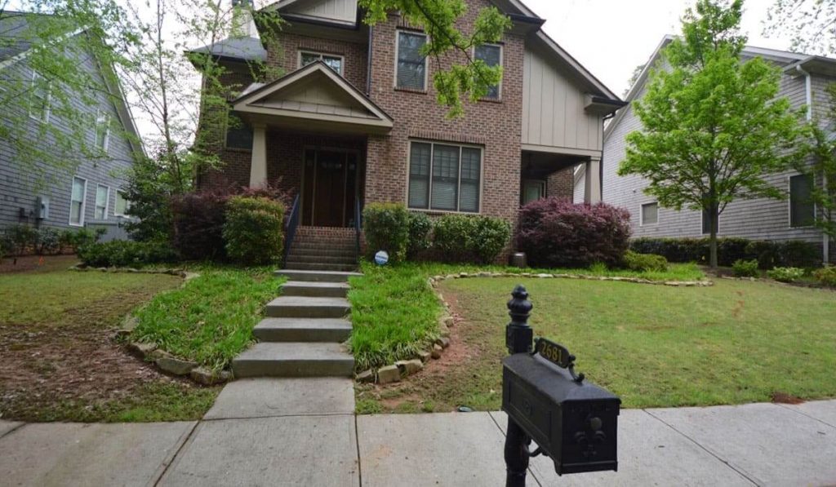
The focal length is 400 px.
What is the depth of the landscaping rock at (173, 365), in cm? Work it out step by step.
Opposite edges: (154, 359), (194, 368)
Real span ≈ 38.4 cm
Span in pixels = √((194 - 154)² + (368 - 359)²) = 41 px
Depth = focal length · real span / span in pixels = 400 · 38.4 / 41 = 374.6 cm
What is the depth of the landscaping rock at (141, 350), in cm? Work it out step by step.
Opposite edges: (127, 347), (156, 349)
Real span ≈ 29.8 cm
Span in pixels = √((156 - 127)² + (349 - 347)²) = 29 px
Depth = focal length · real span / span in pixels = 400 · 29.8 / 29 = 411.0 cm
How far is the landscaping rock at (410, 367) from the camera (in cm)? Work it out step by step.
Opposite edges: (399, 371), (422, 362)
Real span ≈ 24.8 cm
Span in pixels = √((422 - 399)² + (371 - 362)²) = 25 px
Depth = focal length · real span / span in pixels = 400 · 24.8 / 25 = 396.8 cm
